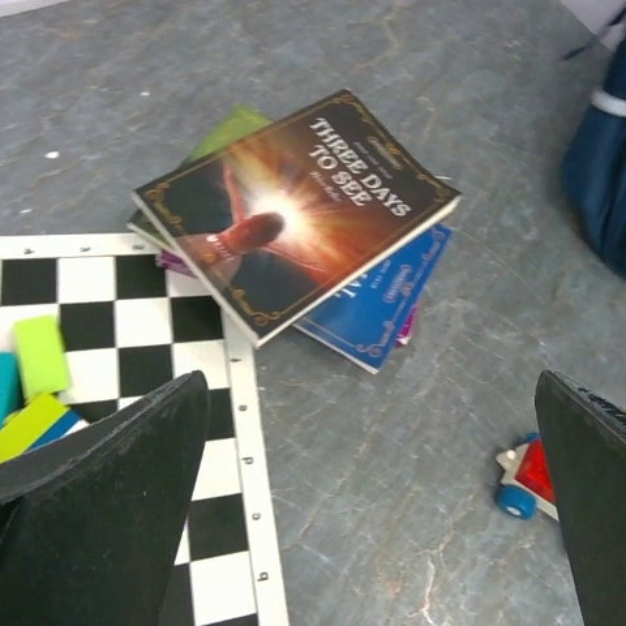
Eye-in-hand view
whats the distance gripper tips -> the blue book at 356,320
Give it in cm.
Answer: ~26.8 cm
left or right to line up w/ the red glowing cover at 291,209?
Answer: Left
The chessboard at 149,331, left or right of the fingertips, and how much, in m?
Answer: Left 0.163 m
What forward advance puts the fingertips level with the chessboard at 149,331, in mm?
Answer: ~168 mm
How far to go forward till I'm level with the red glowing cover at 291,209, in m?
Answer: ~0.253 m
